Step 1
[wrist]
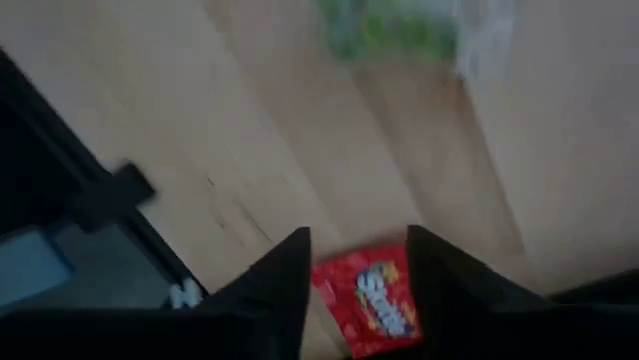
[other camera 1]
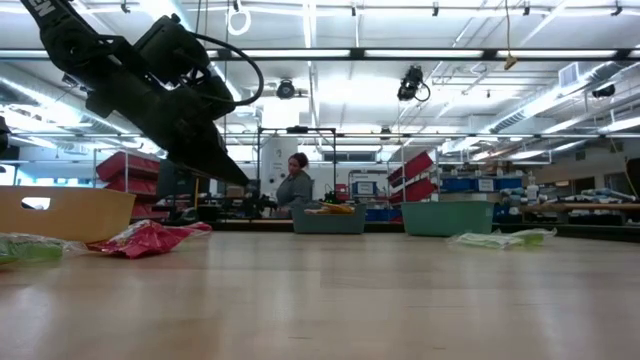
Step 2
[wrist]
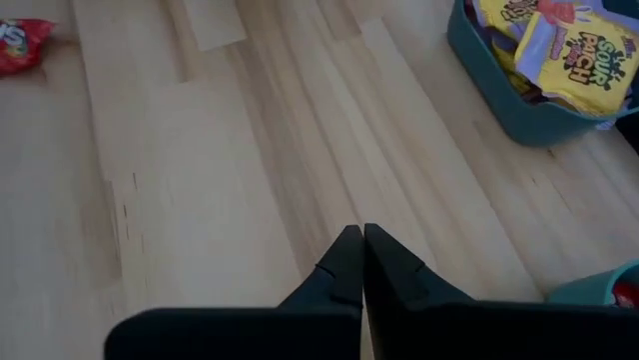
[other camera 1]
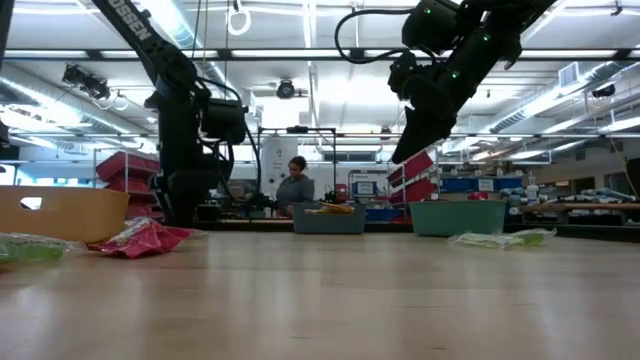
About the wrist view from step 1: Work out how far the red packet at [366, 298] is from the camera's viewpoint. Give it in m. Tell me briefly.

0.197 m.

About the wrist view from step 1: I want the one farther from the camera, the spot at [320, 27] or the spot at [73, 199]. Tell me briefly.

The spot at [73, 199].

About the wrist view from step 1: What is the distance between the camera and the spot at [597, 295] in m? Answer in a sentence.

It's roughly 0.183 m from the lens.

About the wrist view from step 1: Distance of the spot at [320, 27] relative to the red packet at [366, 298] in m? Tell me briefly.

Roughly 0.152 m in a straight line.

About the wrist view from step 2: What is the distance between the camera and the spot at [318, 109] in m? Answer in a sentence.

The depth is 0.257 m.

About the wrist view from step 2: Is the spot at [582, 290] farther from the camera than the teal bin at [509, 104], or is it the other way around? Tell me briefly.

Farther: the teal bin at [509, 104]

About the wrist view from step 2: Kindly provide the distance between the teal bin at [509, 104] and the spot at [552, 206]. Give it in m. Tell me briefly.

Around 0.081 m.

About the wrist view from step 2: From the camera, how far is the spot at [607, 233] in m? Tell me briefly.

Approximately 0.228 m.

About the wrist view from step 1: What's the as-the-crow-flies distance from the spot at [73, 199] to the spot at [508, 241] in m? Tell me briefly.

Straight line: 0.253 m.

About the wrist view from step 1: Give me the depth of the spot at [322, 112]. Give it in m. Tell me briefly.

Roughly 0.161 m from the viewpoint.

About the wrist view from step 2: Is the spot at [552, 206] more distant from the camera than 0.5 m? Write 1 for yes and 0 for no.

0

